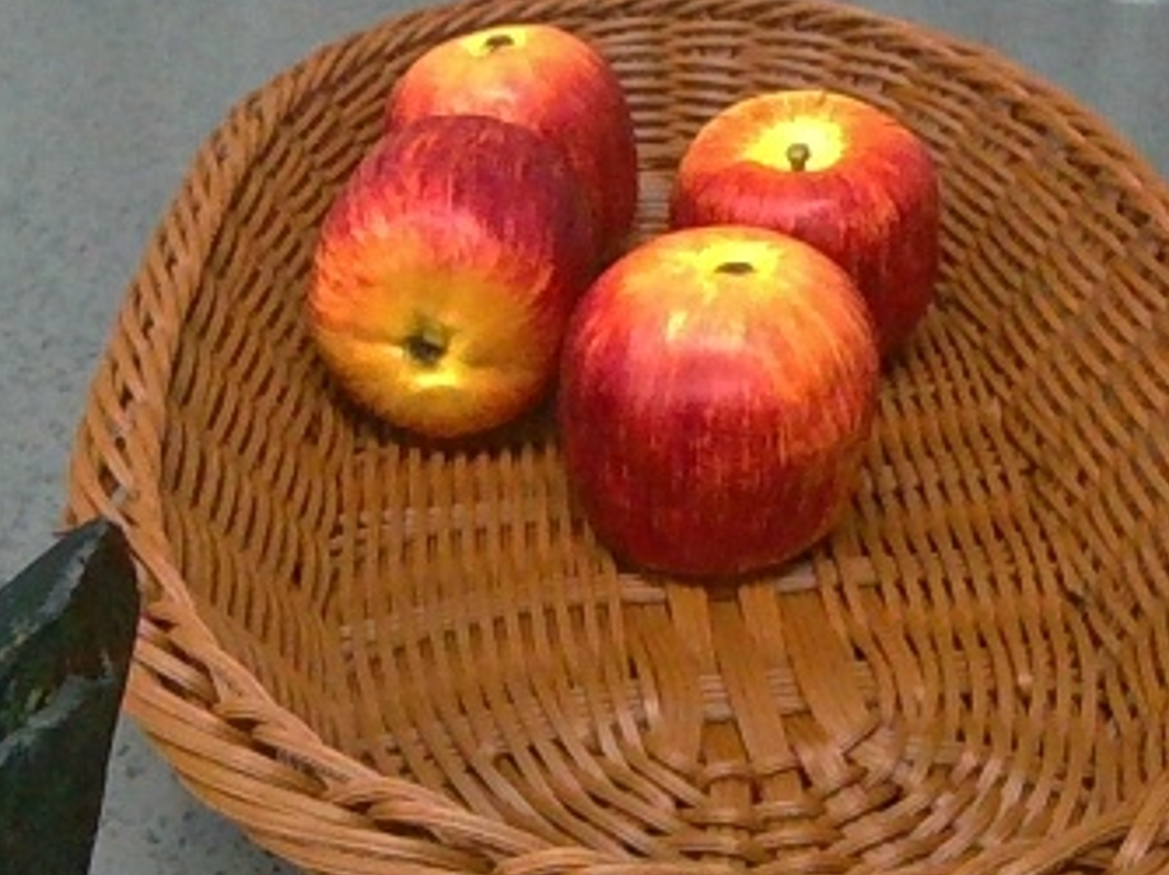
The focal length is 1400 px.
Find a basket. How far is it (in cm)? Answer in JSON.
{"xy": [750, 827], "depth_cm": 24.4}
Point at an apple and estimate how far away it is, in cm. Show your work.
Position in the image: (715, 393)
Opposite edges: (699, 577), (734, 226)
Apparent size = sqrt((734 - 699)**2 + (577 - 226)**2) = 353 px
True size ~ 7.3 cm
Depth = focal length * true size / apparent size = 1400 * 7.3 / 353 = 29.0 cm
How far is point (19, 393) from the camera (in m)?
0.371
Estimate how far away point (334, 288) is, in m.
0.314
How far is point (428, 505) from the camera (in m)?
0.316
